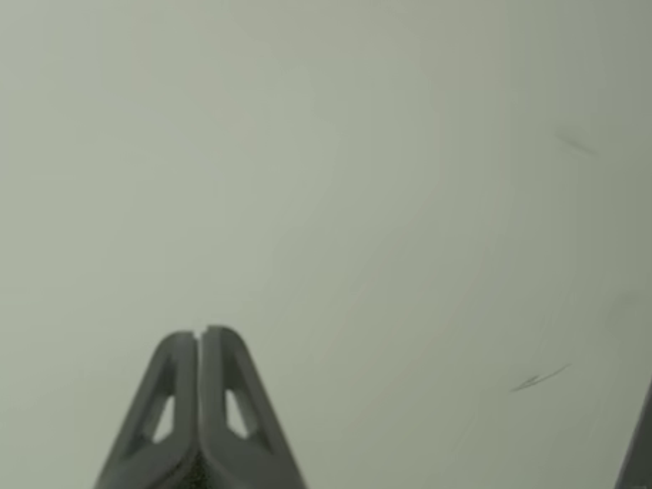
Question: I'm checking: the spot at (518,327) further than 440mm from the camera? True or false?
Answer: true

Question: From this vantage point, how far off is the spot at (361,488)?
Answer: 913mm

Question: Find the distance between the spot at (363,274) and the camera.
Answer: 803mm

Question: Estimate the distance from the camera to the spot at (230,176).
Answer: 741mm

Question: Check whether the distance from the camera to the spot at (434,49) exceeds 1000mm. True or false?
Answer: false

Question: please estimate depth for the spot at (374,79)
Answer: 731mm

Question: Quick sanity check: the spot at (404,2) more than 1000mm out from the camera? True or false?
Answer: false

